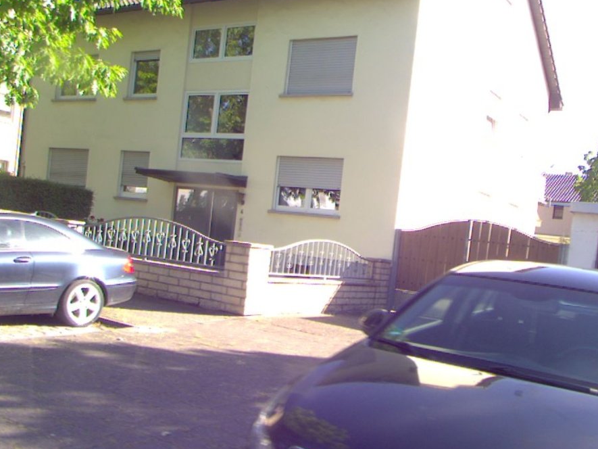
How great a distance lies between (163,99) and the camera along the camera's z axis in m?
19.4

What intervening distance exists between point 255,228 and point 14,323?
341 inches

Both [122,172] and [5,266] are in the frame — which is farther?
[122,172]

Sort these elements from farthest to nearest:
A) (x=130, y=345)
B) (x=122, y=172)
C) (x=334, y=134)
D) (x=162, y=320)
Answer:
(x=122, y=172) > (x=334, y=134) > (x=162, y=320) > (x=130, y=345)

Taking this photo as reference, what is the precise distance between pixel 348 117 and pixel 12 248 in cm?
906

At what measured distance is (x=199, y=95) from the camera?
736 inches

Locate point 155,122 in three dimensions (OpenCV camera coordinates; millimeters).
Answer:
(-4006, -2743, 19491)

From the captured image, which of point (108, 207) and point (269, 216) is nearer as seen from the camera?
point (269, 216)

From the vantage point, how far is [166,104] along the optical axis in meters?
19.3

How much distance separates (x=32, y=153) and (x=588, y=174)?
34.7m

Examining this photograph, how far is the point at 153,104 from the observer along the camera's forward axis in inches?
772

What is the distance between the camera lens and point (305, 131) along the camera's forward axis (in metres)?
16.4

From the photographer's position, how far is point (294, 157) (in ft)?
54.4

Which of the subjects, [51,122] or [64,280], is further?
[51,122]

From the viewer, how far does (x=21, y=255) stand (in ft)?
27.6

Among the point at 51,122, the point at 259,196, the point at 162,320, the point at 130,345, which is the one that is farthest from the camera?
the point at 51,122

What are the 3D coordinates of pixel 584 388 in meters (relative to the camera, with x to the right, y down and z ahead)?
(1.29, 0.71, 2.88)

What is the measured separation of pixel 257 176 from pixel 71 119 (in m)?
7.74

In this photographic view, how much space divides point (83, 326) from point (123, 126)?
1212 centimetres

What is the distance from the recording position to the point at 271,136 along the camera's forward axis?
55.7 ft

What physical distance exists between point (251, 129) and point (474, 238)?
6.65 metres

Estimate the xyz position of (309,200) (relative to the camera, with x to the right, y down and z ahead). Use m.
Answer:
(0.27, -0.55, 16.32)

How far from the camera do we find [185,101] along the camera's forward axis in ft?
62.2
